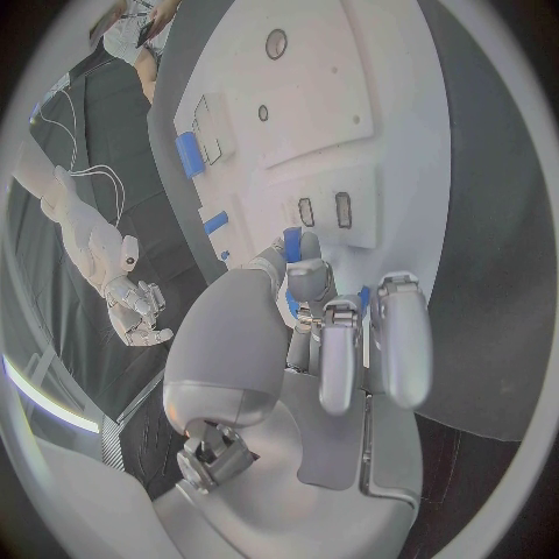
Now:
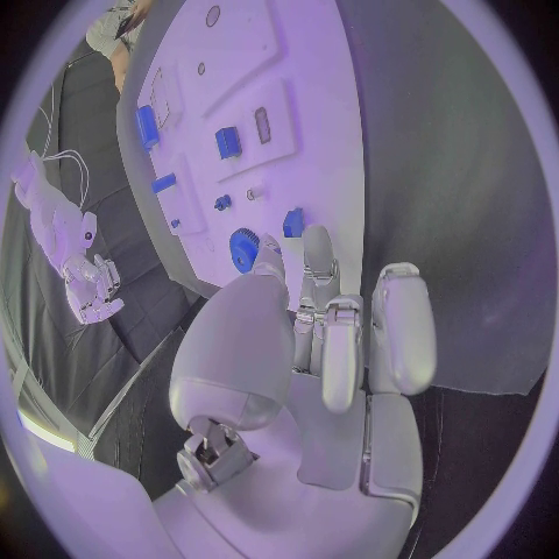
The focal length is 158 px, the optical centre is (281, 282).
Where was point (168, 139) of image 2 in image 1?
[215, 172]
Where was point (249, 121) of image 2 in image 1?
[328, 201]
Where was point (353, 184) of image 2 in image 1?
[421, 284]
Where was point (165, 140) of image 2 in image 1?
[213, 173]
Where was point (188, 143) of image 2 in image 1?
[243, 188]
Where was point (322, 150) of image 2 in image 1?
[400, 250]
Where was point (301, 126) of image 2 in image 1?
[384, 222]
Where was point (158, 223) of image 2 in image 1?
[201, 241]
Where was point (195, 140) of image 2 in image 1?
[252, 188]
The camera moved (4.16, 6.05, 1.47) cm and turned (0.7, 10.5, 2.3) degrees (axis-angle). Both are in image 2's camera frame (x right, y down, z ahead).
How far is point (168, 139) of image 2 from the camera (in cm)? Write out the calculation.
Same point in image 1: (215, 172)
Lens distortion: too large to triangulate
Depth: about 18.0 cm
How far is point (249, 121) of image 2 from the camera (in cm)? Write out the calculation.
Same point in image 1: (328, 201)
Lens distortion: too large to triangulate
Depth: about 11.2 cm
